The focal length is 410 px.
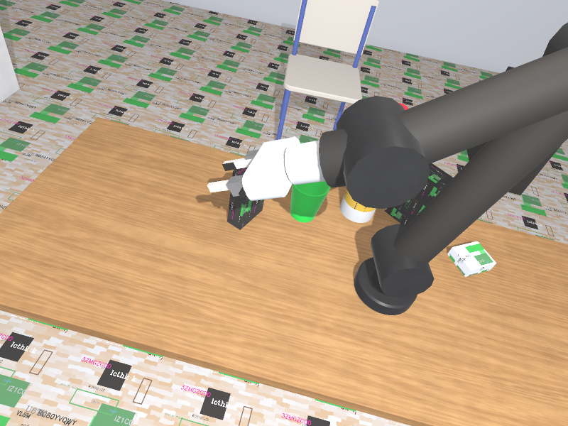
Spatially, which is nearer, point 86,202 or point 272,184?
point 272,184

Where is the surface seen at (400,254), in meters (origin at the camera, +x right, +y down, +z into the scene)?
(0.223, 0.079, 0.781)

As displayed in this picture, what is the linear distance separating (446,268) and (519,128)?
0.522m

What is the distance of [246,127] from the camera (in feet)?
8.737

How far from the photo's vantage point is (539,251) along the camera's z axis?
108.1cm

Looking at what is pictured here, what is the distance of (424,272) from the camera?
76.7cm

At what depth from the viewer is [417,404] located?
0.737 meters

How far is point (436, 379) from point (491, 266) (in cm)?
35.2

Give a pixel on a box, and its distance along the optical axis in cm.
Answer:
(471,258), 97.6 cm

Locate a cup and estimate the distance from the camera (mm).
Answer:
(307, 203), 943 mm

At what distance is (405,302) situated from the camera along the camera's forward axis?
2.774 ft

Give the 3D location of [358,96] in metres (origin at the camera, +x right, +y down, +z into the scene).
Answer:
(0.415, -0.647, 2.261)

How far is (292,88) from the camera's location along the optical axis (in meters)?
2.208

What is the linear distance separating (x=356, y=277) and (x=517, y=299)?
1.310 feet

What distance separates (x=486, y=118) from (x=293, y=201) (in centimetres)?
52.8

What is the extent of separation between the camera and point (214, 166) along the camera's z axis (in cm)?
108.9

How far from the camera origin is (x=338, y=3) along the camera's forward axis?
89.04 inches

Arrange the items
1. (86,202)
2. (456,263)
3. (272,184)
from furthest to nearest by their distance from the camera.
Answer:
(456,263)
(86,202)
(272,184)

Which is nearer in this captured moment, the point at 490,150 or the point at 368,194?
the point at 368,194
